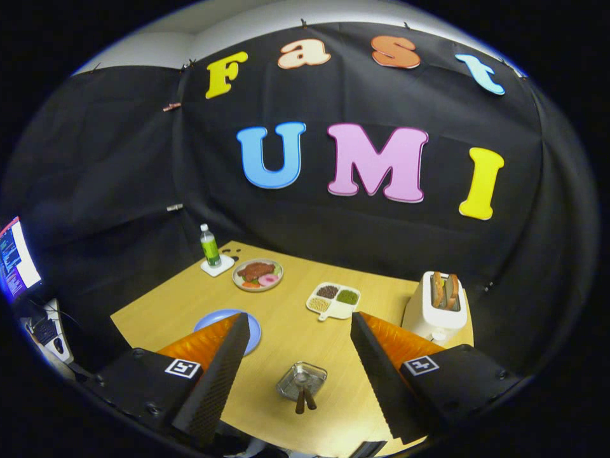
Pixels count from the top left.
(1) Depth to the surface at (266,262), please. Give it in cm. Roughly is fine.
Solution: Roughly 87 cm
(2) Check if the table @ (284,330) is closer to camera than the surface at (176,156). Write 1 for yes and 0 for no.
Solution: 1
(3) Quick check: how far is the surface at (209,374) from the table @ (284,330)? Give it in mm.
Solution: Roughly 513 mm
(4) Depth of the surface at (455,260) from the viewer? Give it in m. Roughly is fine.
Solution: Roughly 0.65 m
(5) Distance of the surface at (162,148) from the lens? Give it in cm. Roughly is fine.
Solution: Roughly 91 cm
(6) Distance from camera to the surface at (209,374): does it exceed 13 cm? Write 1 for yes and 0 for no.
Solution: 0
